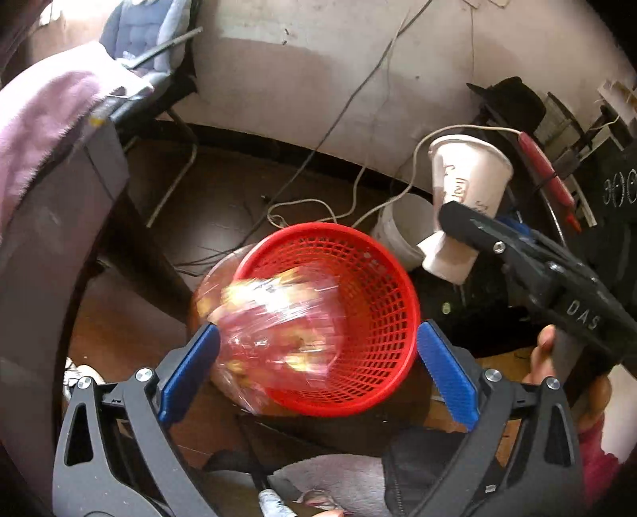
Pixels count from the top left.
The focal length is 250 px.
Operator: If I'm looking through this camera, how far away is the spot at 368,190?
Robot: around 111.5 centimetres
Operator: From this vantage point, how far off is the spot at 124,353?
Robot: around 56.8 centimetres
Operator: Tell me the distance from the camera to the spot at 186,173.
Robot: around 89.9 centimetres
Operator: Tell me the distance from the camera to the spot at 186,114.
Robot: around 81.8 centimetres
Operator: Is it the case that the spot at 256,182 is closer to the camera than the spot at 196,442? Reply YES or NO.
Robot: NO
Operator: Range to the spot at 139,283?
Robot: around 26.0 centimetres
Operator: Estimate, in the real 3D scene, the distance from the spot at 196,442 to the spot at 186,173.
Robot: around 103.0 centimetres
